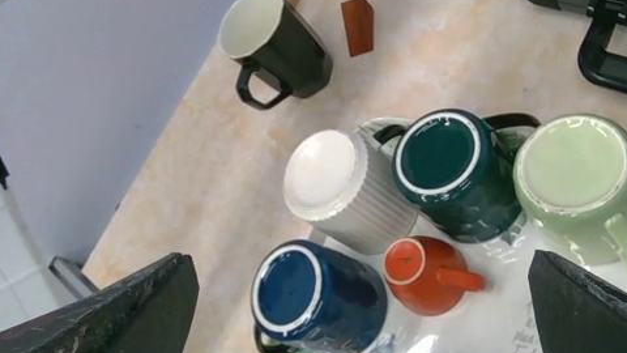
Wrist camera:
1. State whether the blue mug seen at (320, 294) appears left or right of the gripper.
left
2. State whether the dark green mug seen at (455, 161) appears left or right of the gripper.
right
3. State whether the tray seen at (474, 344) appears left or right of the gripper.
right
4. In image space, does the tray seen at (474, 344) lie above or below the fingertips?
below
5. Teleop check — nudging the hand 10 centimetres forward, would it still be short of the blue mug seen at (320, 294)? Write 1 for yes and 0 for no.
1
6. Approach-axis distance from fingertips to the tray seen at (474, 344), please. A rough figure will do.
11 centimetres
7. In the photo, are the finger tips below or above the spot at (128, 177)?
below
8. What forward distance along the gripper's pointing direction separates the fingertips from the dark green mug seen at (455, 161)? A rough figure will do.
20 centimetres
